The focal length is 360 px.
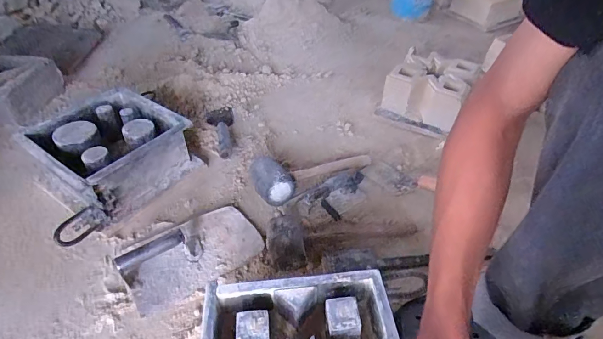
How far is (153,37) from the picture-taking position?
4.769 ft

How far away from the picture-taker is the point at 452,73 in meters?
0.98

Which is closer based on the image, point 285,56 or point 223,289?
point 223,289

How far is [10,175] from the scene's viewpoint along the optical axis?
768 mm

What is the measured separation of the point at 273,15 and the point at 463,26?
0.81m

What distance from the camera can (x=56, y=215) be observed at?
2.293ft

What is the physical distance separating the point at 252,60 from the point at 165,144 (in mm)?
591

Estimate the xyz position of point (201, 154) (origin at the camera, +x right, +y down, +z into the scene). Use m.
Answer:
(-0.232, -0.036, 0.847)

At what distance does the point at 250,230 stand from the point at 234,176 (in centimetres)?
16.1

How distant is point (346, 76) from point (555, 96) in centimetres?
90.9

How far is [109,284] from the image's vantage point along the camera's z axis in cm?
60.2

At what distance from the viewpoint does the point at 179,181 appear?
0.75m

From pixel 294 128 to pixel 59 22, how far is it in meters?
0.98

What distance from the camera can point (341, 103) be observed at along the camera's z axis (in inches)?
41.40

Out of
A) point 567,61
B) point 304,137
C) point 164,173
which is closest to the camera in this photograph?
point 567,61

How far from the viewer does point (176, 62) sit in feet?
3.74

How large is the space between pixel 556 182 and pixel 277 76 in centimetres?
92.5

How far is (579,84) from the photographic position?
26.0 centimetres

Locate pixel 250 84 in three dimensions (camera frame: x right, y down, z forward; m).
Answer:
(-0.148, -0.249, 1.068)

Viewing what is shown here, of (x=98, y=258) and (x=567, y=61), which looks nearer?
(x=567, y=61)

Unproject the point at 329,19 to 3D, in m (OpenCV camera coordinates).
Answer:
(0.104, -0.566, 1.370)

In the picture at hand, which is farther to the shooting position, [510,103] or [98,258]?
[98,258]

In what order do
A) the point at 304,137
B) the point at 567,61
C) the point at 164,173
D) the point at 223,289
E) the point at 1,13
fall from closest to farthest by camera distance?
the point at 567,61 → the point at 223,289 → the point at 164,173 → the point at 304,137 → the point at 1,13
